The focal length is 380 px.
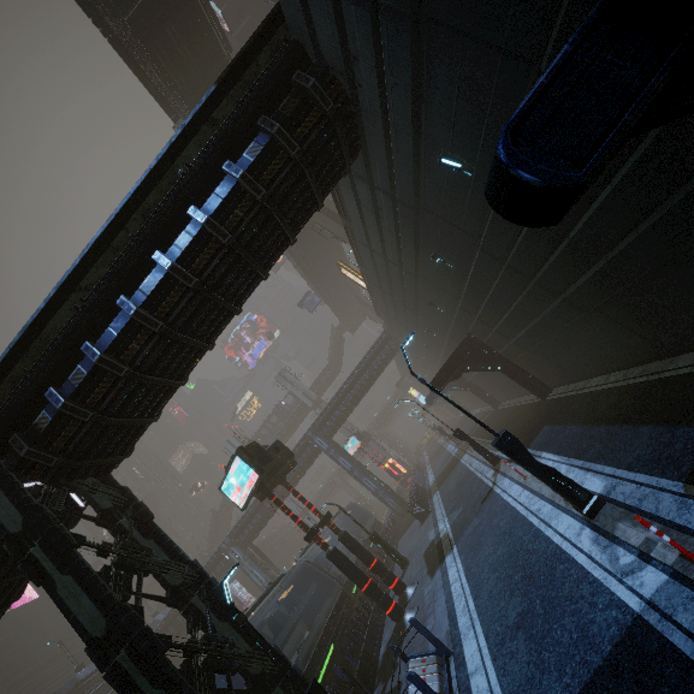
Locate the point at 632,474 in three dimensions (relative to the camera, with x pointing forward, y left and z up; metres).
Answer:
(8.24, -6.09, -2.74)

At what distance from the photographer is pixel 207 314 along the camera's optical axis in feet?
33.6

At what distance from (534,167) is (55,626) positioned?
64.4 metres

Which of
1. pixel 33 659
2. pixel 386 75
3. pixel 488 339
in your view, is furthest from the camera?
pixel 33 659

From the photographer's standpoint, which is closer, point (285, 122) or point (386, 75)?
point (386, 75)

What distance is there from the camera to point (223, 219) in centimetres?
922

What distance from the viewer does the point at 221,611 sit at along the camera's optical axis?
9688 mm

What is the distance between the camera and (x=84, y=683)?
102 ft

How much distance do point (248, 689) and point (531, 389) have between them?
16750 millimetres

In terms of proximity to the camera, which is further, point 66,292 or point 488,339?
point 488,339

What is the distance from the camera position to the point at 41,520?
8215 mm

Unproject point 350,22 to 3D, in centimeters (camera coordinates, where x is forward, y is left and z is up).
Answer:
(776, -6, 636)

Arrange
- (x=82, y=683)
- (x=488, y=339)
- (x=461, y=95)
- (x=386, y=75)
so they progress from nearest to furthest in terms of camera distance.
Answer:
(x=461, y=95), (x=386, y=75), (x=488, y=339), (x=82, y=683)

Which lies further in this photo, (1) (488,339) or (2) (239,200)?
(1) (488,339)

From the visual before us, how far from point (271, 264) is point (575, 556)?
10.2 metres

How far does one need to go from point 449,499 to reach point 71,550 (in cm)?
2001

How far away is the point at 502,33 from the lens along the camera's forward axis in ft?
20.4

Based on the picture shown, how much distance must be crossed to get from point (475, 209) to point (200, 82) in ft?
70.2

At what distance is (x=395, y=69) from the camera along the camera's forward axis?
317 inches

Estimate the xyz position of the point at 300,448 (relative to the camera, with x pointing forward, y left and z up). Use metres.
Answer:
(37.36, 4.63, -9.96)

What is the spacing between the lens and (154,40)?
66.2 feet

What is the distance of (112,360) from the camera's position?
8836 millimetres

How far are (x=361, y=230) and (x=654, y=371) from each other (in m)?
12.1
